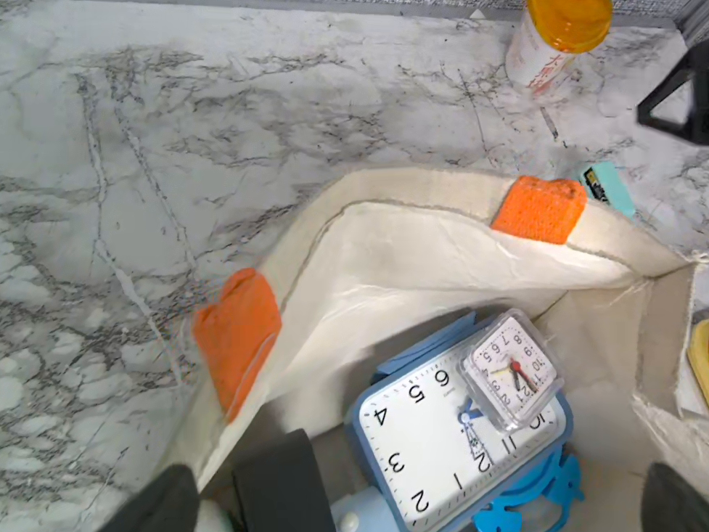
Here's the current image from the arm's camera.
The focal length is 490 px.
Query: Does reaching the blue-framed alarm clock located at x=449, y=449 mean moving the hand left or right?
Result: right
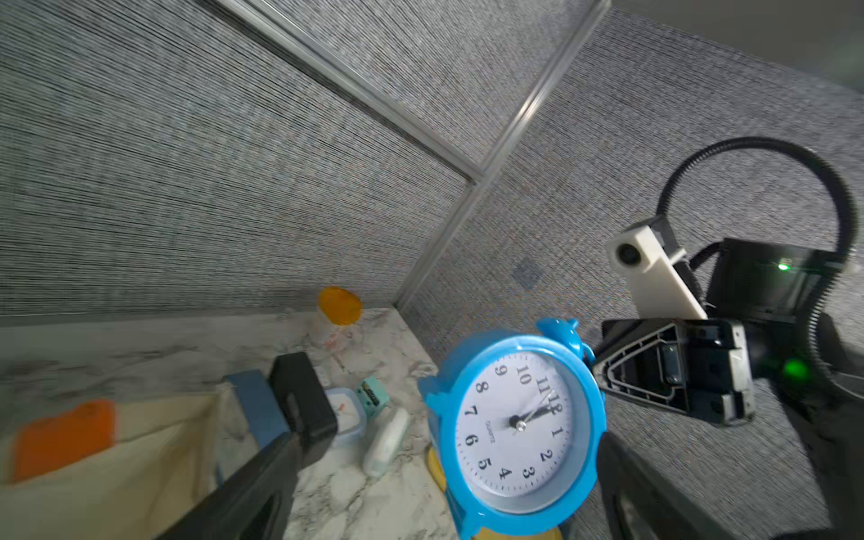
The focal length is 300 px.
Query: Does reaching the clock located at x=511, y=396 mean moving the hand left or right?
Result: right
